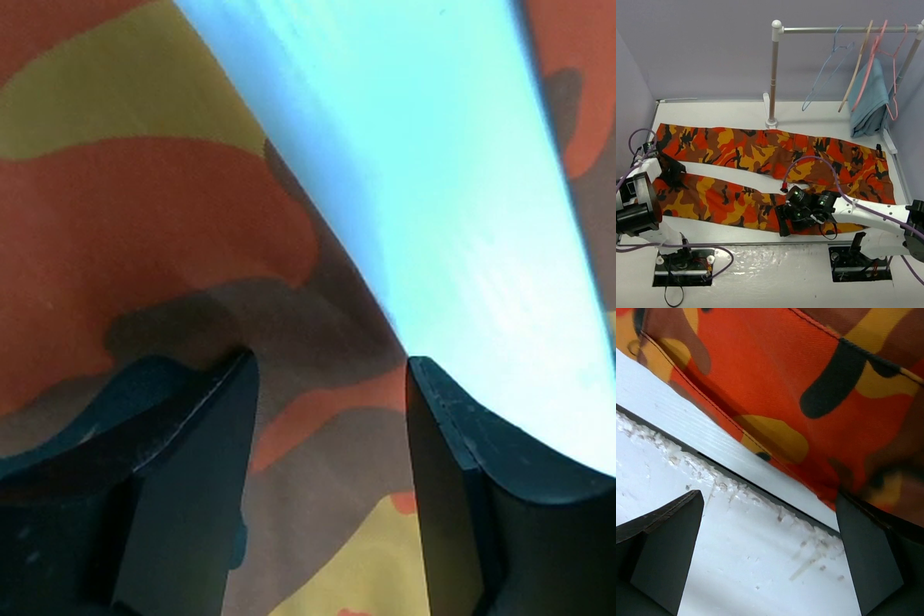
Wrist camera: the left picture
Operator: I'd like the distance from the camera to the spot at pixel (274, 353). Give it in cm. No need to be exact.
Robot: 15 cm
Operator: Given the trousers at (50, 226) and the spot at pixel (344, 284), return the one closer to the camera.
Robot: The trousers at (50, 226)
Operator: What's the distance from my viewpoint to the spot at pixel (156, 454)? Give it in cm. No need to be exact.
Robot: 9 cm
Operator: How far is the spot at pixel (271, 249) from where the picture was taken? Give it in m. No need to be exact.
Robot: 0.14 m
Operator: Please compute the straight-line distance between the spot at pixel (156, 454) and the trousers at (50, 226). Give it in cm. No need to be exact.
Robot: 6 cm
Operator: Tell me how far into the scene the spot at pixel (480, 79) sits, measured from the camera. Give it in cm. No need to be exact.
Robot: 13 cm
